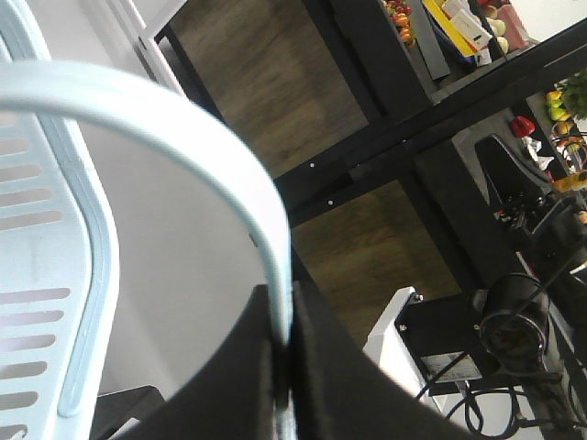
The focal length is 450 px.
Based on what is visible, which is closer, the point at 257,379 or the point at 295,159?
the point at 257,379

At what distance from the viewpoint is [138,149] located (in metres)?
1.335

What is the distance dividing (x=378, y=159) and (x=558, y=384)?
749 mm

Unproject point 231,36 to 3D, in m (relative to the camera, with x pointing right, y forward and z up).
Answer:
(-0.142, 1.261, 0.466)

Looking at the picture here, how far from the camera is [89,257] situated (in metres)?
0.280

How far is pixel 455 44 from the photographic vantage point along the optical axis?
1.413 m

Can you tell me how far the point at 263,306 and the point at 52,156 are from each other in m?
0.204

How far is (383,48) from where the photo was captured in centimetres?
104.7

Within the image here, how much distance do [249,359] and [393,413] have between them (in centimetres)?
2.7

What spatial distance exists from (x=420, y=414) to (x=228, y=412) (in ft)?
0.088

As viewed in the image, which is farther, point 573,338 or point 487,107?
point 487,107

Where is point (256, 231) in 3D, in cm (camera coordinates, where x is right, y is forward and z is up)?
(-0.5, 8.9, -0.6)

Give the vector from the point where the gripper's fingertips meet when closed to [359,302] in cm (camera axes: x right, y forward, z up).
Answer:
(23.0, 123.0, -26.5)

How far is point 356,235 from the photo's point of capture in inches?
50.18

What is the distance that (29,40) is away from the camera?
205mm

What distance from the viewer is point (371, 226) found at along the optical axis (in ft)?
4.061

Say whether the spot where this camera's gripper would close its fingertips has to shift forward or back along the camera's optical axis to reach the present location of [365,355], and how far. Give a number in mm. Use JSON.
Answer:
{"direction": "back", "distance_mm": 37}

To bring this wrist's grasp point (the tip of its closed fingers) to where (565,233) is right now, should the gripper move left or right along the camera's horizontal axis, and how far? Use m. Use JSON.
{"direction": "right", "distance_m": 0.266}

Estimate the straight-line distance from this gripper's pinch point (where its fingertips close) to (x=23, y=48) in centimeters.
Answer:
17.8

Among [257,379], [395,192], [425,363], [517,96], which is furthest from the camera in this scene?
[395,192]

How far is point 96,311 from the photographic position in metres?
0.264

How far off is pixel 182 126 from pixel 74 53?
1.406 metres

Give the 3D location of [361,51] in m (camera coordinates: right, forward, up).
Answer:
(0.188, 1.078, 0.361)

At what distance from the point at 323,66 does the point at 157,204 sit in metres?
0.606

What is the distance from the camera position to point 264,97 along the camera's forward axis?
1.277 meters

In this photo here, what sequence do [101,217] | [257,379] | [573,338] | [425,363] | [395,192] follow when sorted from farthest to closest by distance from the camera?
1. [395,192]
2. [425,363]
3. [573,338]
4. [101,217]
5. [257,379]

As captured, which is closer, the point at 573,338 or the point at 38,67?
the point at 38,67
